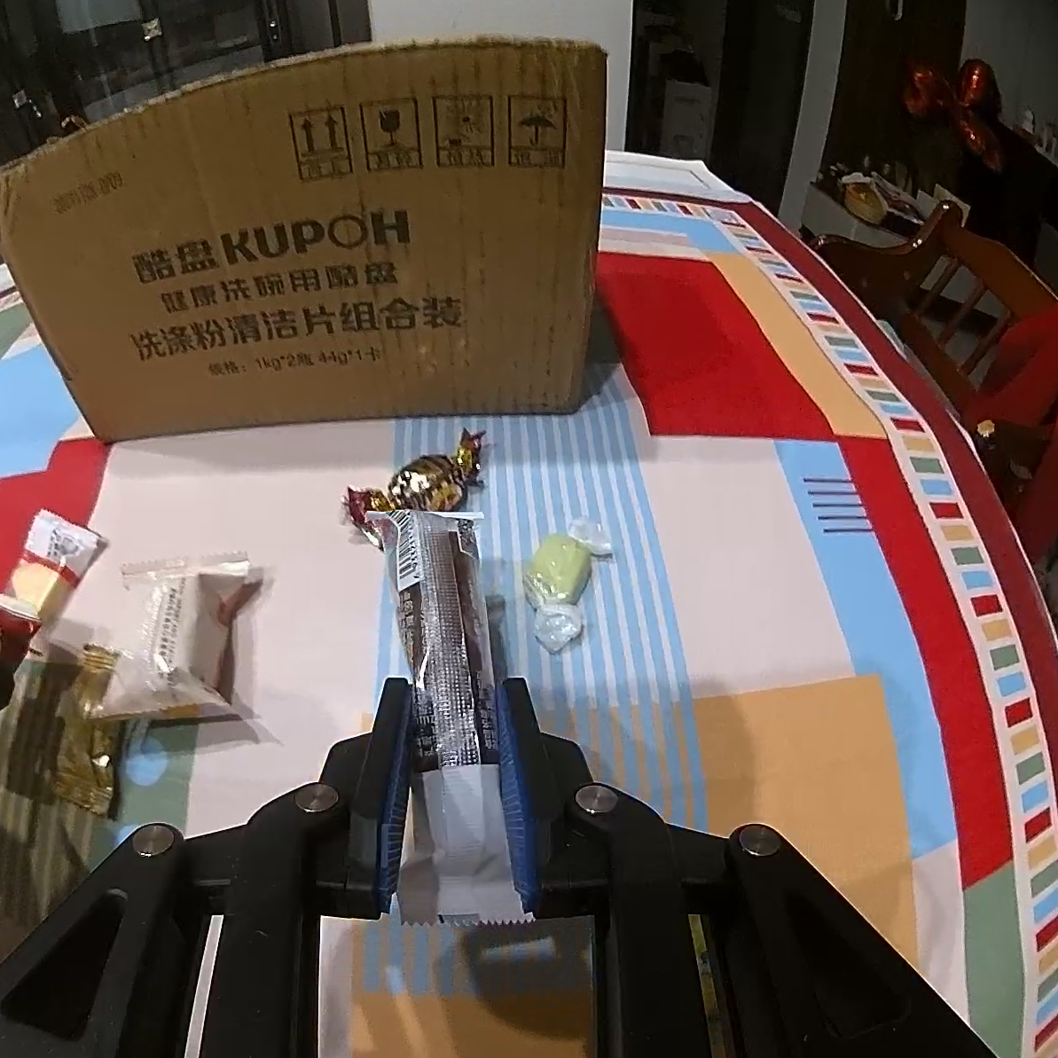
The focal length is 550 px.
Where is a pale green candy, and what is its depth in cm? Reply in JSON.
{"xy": [556, 574], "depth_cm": 17.5}
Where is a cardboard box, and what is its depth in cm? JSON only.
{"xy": [368, 230], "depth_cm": 15.4}
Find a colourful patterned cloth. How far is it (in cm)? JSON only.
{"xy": [861, 690], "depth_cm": 15.0}
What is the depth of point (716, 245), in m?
0.34
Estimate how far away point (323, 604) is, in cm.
18.3
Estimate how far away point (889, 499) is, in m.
0.19
